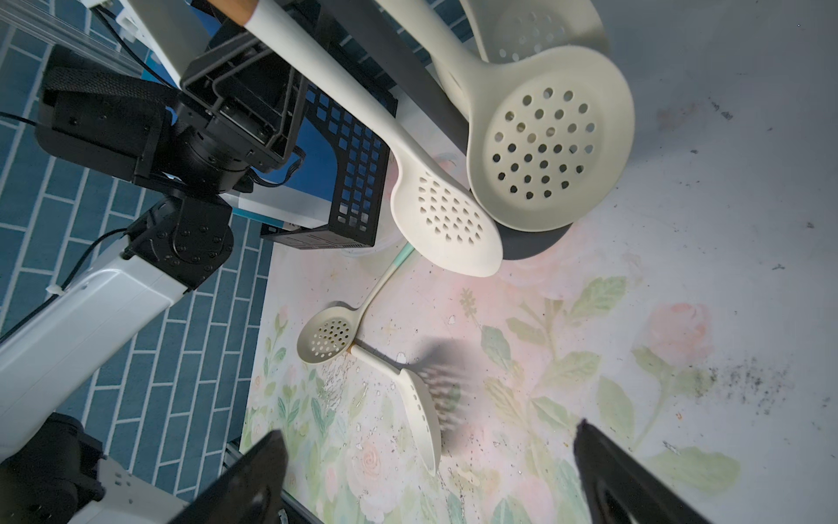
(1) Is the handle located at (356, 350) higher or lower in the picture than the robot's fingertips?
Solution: higher
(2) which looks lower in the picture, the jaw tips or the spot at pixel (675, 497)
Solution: the spot at pixel (675, 497)
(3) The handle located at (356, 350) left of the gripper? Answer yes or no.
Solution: yes
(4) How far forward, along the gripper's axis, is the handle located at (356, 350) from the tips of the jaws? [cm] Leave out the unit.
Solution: 30.0
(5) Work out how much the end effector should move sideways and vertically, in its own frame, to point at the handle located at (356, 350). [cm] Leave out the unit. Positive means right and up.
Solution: (-10.8, -22.3)
